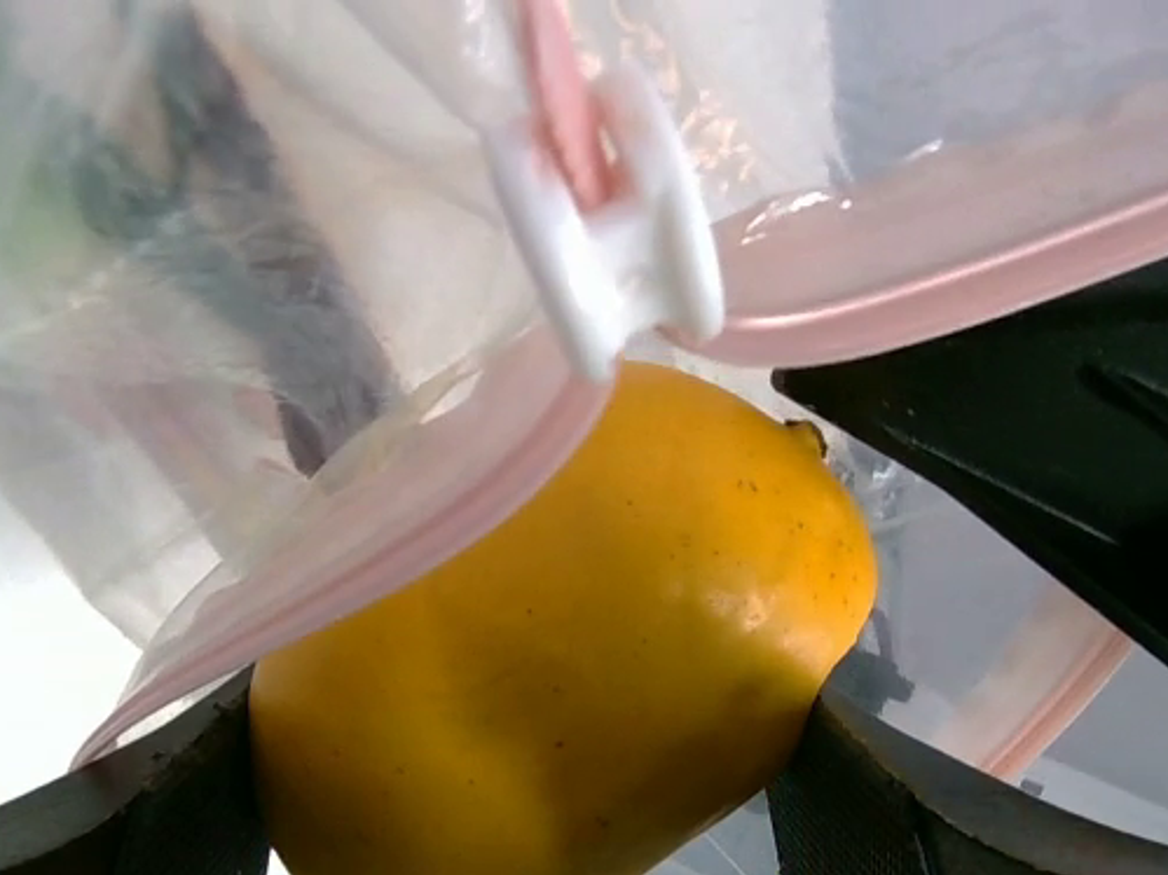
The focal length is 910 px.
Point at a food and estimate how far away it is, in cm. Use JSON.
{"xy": [553, 653], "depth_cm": 10.0}
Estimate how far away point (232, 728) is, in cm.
11.5
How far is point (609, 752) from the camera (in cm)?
10.1
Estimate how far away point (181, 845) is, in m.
0.096
